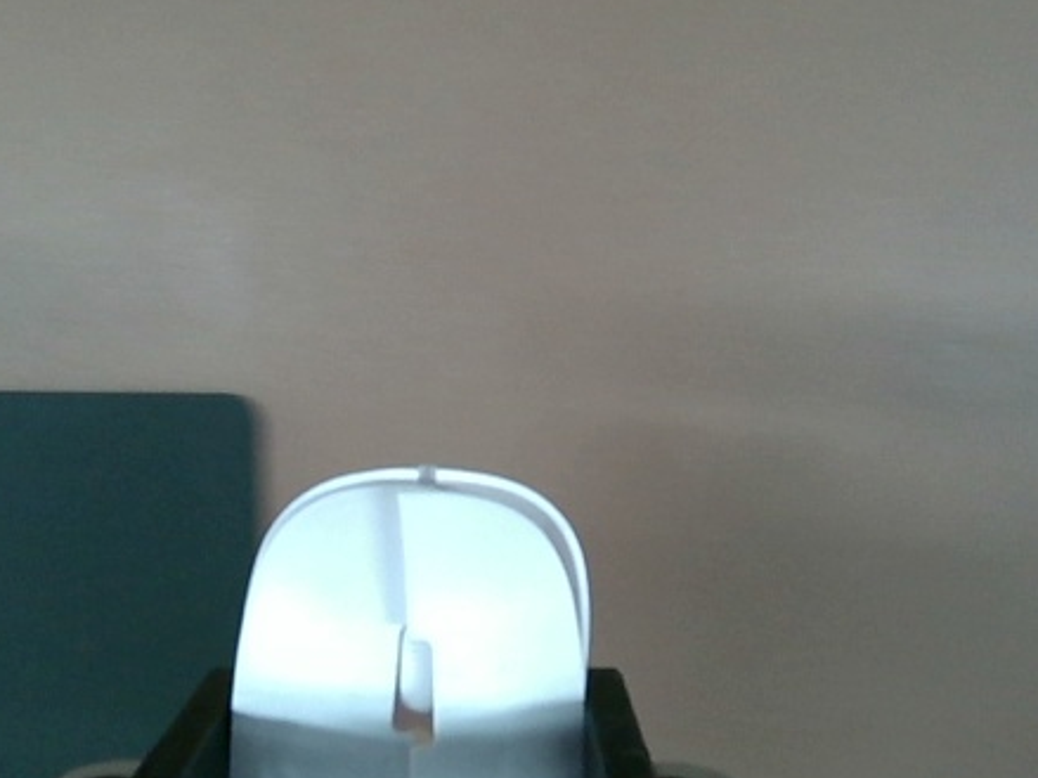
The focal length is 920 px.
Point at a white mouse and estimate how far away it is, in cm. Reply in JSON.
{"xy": [410, 660], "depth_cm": 13.6}
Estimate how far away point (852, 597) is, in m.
0.30
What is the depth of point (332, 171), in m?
0.30
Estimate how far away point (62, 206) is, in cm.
30.1
